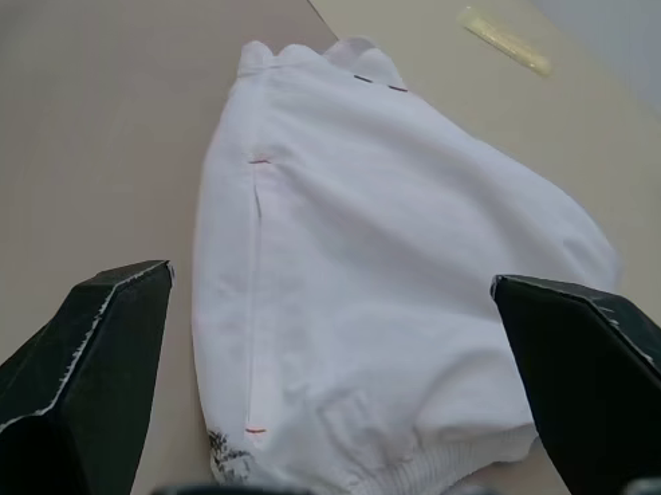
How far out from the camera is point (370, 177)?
11.50 inches

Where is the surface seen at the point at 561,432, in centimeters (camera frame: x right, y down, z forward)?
(3.4, 2.8, 8.1)

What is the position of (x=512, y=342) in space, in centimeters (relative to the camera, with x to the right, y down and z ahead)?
(3.3, 1.7, 9.7)

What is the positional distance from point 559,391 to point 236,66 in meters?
0.353

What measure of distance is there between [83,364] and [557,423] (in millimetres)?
68

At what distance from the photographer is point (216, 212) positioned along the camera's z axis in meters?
0.260

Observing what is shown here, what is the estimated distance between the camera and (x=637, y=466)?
66 millimetres

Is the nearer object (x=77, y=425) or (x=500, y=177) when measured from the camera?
(x=77, y=425)

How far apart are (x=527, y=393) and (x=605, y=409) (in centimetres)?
2.2

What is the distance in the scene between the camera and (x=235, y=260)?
0.244m

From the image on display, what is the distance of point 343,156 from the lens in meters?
0.299

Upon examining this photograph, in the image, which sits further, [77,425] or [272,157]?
[272,157]

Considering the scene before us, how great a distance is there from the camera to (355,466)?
0.673ft

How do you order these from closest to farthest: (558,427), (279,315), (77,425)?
1. (77,425)
2. (558,427)
3. (279,315)

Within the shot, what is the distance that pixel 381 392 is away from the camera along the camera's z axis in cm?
21.4

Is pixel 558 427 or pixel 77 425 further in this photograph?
pixel 558 427

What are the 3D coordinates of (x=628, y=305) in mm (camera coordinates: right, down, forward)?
(41, 8, 76)

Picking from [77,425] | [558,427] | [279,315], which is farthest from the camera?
[279,315]

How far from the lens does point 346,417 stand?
20.6cm

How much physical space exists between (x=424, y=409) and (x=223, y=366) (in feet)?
0.274

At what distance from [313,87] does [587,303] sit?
28.0 centimetres

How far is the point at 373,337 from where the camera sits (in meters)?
0.235

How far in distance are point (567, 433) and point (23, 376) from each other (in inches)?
2.92
